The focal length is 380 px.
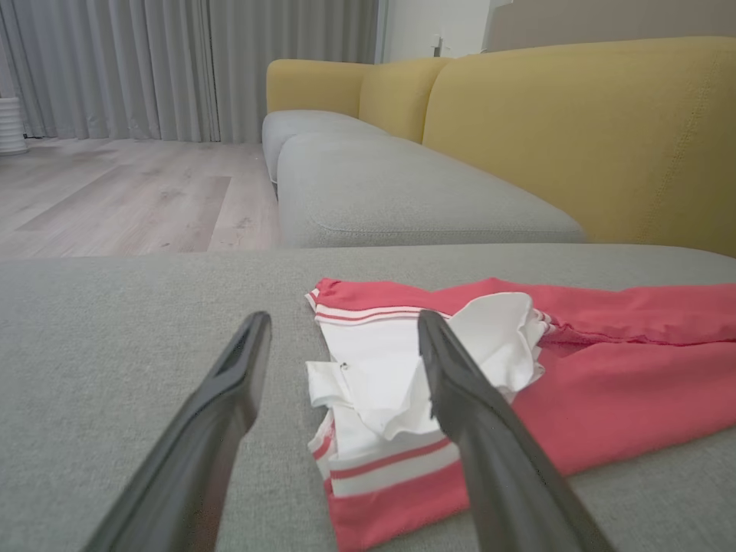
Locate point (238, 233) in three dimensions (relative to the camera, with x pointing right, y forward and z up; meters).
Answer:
(-0.502, 1.431, 0.166)

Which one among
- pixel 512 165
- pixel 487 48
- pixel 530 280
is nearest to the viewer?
pixel 530 280

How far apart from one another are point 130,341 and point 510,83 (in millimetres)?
1149

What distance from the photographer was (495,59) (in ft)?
3.969

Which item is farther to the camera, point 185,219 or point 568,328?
point 185,219

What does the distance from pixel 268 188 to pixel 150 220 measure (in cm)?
71.4

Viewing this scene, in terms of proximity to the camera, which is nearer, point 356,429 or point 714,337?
point 356,429

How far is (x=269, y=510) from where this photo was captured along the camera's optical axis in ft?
0.507

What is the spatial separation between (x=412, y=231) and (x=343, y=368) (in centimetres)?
44.8

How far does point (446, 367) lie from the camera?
0.275 feet

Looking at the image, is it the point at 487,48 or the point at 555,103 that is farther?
the point at 487,48

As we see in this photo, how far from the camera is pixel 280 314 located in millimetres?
279

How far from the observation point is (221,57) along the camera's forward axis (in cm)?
303.5

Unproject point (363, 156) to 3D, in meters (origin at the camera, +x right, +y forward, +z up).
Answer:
(-0.012, 0.992, 0.313)

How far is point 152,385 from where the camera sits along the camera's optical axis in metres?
0.207

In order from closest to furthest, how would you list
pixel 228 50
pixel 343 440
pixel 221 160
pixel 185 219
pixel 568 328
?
pixel 343 440 < pixel 568 328 < pixel 185 219 < pixel 221 160 < pixel 228 50

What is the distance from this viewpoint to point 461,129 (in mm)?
1321

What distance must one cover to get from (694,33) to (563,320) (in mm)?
1031

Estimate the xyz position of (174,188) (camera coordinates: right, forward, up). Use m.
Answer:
(-1.004, 1.888, 0.458)

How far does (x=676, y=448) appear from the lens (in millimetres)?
207

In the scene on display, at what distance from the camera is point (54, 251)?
1.147m

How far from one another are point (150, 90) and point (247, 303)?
3572mm

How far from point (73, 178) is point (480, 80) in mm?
2099
